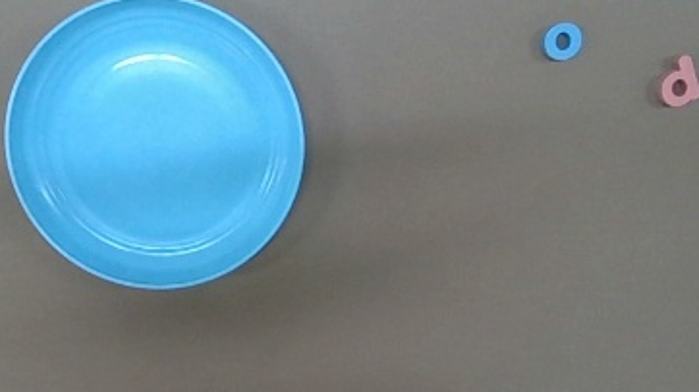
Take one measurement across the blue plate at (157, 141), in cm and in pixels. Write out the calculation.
Actual size ≈ 19.8 cm
Opposite edges: (4, 141), (306, 141)
Size in the image = 306 - 4 = 302 px
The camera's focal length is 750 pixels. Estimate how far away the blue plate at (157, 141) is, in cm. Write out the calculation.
Distance from the camera = focal length × actual size / size in the image = 750 × 19.8 / 302 = 49.2 cm
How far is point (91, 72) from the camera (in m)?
0.501
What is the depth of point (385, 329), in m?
0.556
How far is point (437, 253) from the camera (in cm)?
54.1
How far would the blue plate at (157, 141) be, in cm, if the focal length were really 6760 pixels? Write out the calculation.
Distance from the camera = focal length × actual size / size in the image = 6760 × 19.8 / 302 = 443.2 cm
